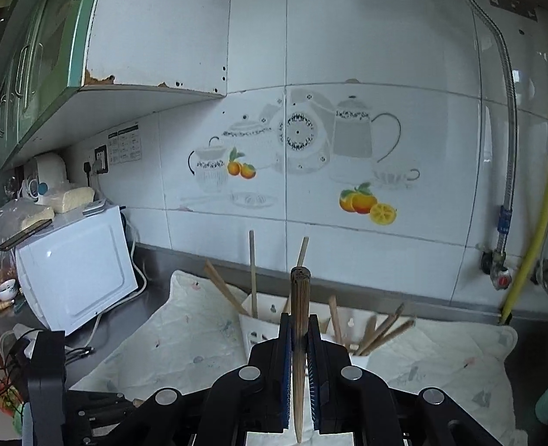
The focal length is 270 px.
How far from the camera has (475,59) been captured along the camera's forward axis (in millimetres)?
273

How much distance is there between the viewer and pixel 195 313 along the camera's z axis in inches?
22.77

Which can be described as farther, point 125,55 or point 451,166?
point 451,166

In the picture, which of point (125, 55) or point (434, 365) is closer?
point (125, 55)

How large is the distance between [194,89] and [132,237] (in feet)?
1.663

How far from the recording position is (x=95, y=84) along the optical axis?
0.778 ft

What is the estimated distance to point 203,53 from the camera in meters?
0.394

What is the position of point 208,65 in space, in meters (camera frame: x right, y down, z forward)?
(-0.122, -0.288, 0.415)

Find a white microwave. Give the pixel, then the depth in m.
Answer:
[75, 272], 0.494 m

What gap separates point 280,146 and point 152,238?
0.455 m

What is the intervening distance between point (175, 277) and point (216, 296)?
13.0cm

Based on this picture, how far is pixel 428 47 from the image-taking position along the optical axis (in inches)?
11.97

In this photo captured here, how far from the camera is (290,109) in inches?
17.21

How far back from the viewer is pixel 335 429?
0.059 meters

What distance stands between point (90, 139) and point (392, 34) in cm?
91.0

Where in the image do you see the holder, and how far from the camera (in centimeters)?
(253,329), 35.6 centimeters

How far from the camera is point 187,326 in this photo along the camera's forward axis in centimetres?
53.4

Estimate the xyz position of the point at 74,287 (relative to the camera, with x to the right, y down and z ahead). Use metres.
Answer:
(-0.478, 0.132, 0.492)

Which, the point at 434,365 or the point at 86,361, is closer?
the point at 434,365
